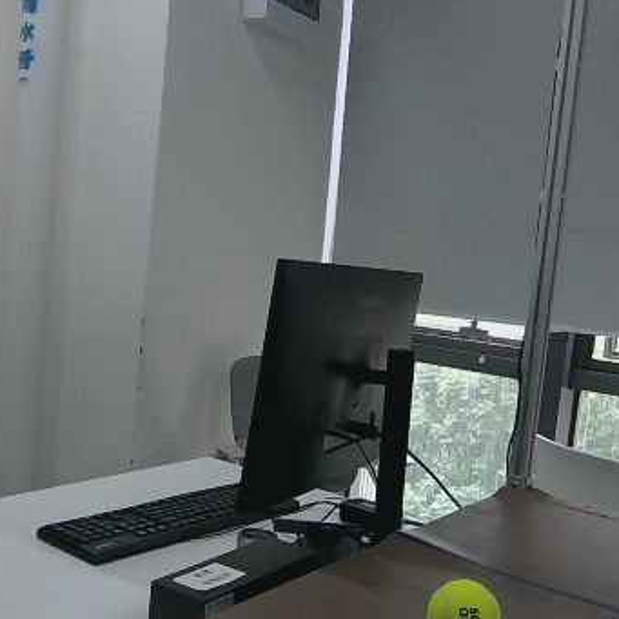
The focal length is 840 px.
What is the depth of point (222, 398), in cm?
270.7
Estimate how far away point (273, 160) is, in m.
2.802
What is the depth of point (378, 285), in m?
1.286
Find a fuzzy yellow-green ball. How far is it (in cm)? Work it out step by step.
Location: (463, 616)
Edges: (427, 618), (500, 618)
Span in the image = 500 - 427 = 73 px
True span ~ 6.6 cm
Distance = focal length * true span / span in the image = 840 * 6.6 / 73 = 75.9 cm
